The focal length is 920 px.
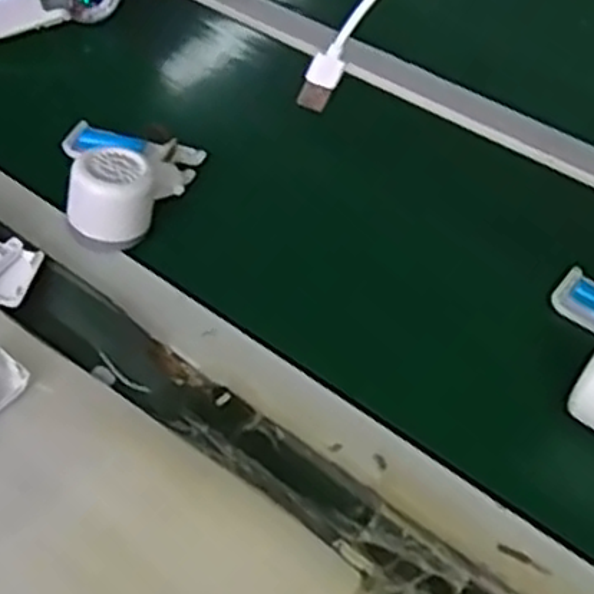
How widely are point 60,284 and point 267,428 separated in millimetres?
159

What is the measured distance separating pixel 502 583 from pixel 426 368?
139 mm

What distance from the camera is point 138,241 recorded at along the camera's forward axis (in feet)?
2.06

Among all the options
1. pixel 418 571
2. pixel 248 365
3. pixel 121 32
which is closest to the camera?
pixel 418 571

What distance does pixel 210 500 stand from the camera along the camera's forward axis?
0.51 m

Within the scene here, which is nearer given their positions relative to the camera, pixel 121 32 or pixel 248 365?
pixel 248 365

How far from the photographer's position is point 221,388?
1.844 feet

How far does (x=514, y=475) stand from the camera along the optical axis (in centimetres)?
57.8

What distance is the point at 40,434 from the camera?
51.3 centimetres

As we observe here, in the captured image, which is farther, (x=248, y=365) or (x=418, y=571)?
(x=248, y=365)

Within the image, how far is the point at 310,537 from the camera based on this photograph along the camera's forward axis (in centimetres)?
50.6

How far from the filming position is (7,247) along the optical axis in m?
0.57

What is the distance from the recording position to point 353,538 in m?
0.51

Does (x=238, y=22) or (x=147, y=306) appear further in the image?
(x=238, y=22)

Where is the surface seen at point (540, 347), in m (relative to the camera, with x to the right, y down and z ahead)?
(0.148, 0.029, 0.599)

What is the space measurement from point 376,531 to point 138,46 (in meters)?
0.55

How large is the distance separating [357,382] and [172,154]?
0.23m

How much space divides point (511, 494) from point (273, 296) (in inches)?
7.36

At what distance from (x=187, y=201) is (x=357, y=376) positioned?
0.558 ft

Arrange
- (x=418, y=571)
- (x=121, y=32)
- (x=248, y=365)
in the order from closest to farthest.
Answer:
(x=418, y=571)
(x=248, y=365)
(x=121, y=32)

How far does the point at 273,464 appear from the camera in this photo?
53.8cm

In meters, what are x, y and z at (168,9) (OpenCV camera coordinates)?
(-0.124, -0.279, 0.857)

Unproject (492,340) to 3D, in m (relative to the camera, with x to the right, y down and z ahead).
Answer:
(0.121, 0.025, 0.602)
